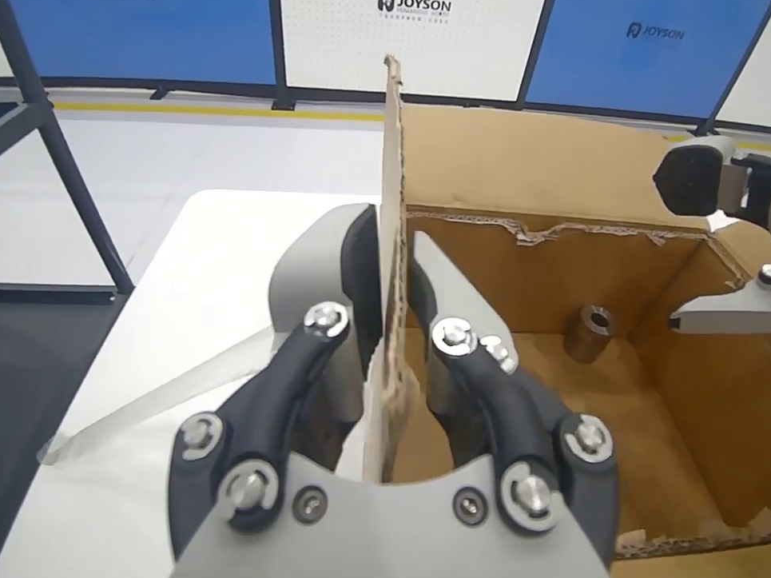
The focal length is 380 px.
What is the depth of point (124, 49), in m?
2.015
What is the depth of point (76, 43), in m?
1.951
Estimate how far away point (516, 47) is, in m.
2.221
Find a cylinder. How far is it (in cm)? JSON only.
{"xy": [594, 332], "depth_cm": 35.5}
